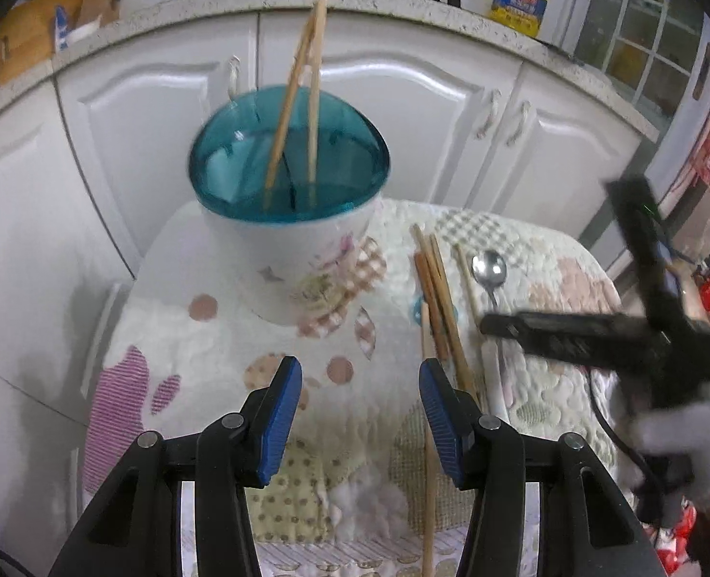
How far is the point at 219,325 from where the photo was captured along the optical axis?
216mm

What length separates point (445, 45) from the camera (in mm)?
342

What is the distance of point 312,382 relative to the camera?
0.199 metres

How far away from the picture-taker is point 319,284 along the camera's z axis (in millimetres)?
185

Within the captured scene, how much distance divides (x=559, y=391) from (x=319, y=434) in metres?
0.212

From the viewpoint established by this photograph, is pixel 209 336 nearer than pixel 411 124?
Yes

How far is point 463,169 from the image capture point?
0.551 metres

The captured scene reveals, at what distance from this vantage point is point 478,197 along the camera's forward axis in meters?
0.612

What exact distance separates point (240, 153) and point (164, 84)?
15.18 inches

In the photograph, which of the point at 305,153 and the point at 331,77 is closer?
the point at 305,153

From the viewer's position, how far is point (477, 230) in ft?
1.076

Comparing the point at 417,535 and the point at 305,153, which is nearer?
the point at 417,535

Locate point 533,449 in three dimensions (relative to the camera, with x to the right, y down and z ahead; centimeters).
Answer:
(4.7, 4.2, 6.0)

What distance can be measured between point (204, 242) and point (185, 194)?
0.383 metres

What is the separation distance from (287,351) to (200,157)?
0.145m

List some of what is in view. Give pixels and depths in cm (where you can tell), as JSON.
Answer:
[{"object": "utensil holder", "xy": [291, 211]}, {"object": "quilted cloth", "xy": [208, 327], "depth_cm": 21.3}]

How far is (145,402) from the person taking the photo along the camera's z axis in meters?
0.167

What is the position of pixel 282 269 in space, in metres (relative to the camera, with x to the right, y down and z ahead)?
(-0.040, -0.011, 0.161)
